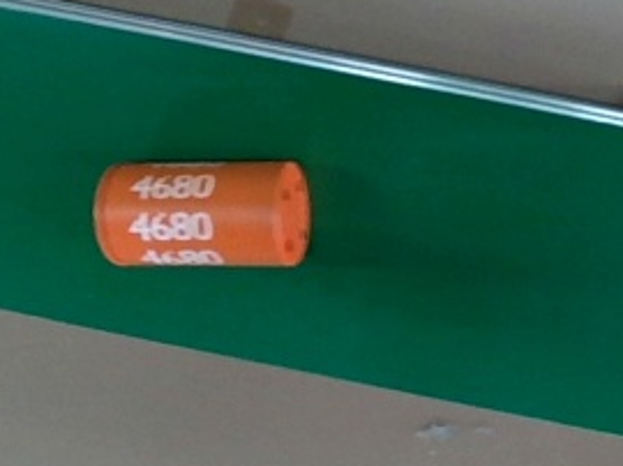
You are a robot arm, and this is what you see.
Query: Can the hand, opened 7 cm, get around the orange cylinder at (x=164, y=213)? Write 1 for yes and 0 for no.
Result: 1
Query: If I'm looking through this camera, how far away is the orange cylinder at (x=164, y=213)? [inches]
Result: 13.1 in.
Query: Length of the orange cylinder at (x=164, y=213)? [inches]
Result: 3.2 in.
